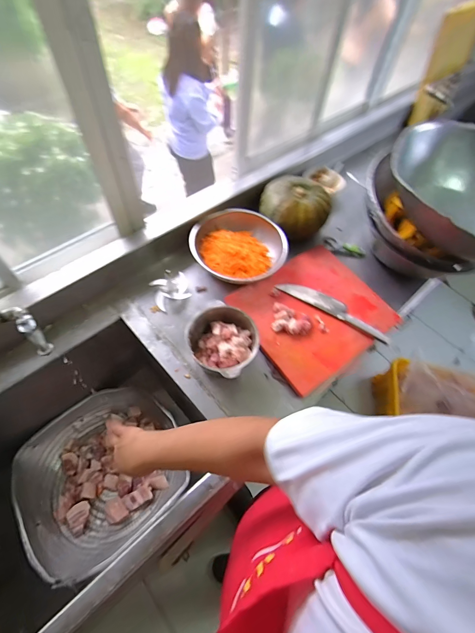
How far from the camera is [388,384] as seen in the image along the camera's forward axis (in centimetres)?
153.6

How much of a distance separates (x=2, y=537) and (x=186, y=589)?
668 mm

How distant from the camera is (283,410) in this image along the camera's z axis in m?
0.761

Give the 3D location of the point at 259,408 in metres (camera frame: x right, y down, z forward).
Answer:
(0.055, 0.226, 0.763)

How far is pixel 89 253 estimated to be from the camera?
0.857 meters

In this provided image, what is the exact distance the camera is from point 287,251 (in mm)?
895

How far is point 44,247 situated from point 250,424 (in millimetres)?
1108

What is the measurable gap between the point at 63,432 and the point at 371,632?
1.067m

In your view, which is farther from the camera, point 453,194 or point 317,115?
point 317,115

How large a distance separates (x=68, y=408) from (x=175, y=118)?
2026 mm

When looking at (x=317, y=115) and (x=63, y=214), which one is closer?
(x=317, y=115)

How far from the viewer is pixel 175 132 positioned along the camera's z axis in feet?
7.498

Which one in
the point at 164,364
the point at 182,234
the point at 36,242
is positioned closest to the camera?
the point at 164,364

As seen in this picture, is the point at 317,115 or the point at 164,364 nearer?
the point at 164,364

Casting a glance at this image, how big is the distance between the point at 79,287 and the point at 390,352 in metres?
1.541

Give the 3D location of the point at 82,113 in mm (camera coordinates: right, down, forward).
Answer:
(-304, -399, 610)

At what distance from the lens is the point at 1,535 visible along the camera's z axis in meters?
0.863

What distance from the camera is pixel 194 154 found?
2.386 meters

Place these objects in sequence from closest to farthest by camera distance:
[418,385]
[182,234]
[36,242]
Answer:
[182,234], [36,242], [418,385]

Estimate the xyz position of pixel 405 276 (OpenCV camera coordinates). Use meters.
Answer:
(0.525, -0.126, 0.972)

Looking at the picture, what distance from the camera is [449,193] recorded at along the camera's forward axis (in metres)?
0.957

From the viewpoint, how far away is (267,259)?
3.110 feet

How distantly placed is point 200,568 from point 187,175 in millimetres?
2667
